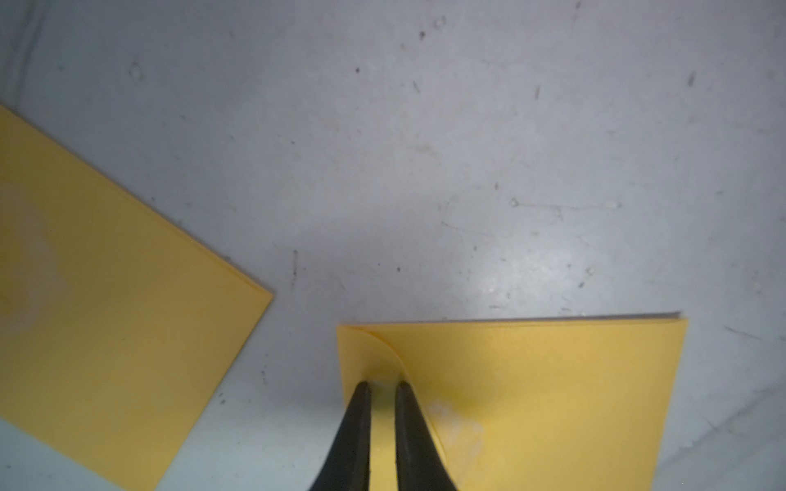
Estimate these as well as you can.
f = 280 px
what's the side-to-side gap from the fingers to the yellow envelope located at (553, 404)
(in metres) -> Probably 0.058 metres to the right.
